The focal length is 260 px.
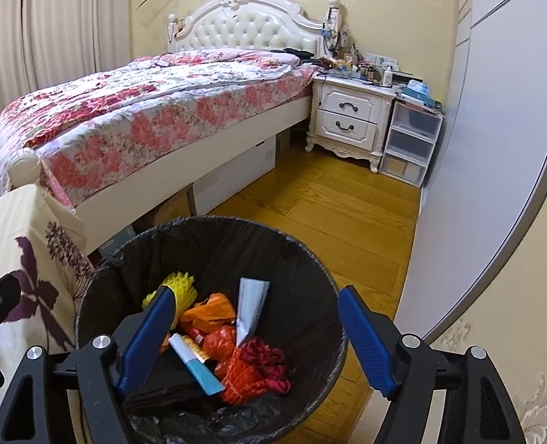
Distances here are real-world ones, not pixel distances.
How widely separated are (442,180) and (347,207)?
53.6 centimetres

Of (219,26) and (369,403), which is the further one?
(219,26)

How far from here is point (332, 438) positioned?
50.6cm

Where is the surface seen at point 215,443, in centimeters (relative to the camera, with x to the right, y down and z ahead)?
(-3.8, 15.8, 12.9)

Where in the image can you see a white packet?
(250, 305)

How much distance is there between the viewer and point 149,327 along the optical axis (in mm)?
82

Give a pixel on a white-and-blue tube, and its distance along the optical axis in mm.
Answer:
(197,363), 252 mm

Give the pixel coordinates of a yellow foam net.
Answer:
[178,283]

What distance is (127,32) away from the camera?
2.093m

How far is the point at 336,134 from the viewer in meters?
1.601

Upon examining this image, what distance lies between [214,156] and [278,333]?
889 mm

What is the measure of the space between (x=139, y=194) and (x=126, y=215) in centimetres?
8.4

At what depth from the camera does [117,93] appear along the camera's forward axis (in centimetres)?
66.2

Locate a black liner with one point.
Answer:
[215,247]

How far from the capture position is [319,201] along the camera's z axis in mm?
1336

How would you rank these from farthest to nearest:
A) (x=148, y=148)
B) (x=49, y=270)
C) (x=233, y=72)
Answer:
(x=233, y=72), (x=148, y=148), (x=49, y=270)

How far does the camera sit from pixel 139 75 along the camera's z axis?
1.069 metres

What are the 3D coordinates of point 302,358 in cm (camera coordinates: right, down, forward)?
(3.2, 14.1, 24.0)

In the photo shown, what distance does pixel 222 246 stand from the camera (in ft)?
1.075

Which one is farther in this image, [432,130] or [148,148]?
[432,130]

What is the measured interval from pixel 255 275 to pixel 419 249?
852 millimetres

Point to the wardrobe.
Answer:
(486,142)
